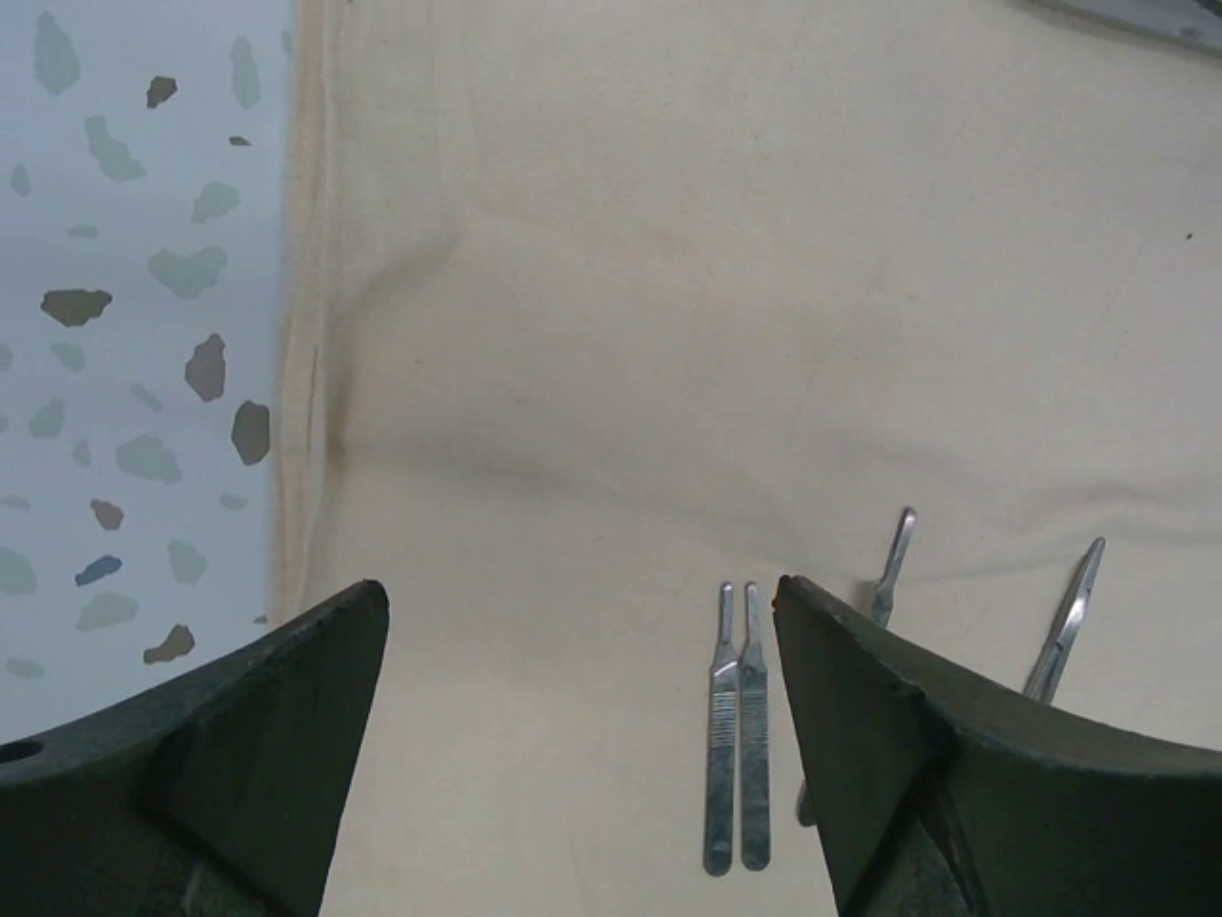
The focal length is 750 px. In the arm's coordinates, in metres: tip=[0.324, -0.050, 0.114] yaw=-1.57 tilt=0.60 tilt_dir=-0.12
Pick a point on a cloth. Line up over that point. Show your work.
Cloth: at (680, 287)
Spot straight below the gripper: (568, 463)
Gap right in the image: about 0.036 m
Gap up in the image: about 0.057 m
Image right, in the arm's axes = (cos(yaw), sin(yaw)) = (cos(-1.57), sin(-1.57)) = (0.001, -1.000)
Image up, in the arm's axes = (-sin(yaw), cos(yaw)) = (1.000, 0.001)
Move = gap right * image right + gap up * image up = 0.036 * (0.001, -1.000) + 0.057 * (1.000, 0.001) = (0.057, -0.036) m
Goal = tip + move = (0.324, -0.050) + (0.057, -0.036) = (0.381, -0.086) m
Length of the move = sqrt(0.057^2 + (-0.036)^2) = 0.067 m
Lined up already (within 0.02 m)? 0.067 >= 0.02, so no
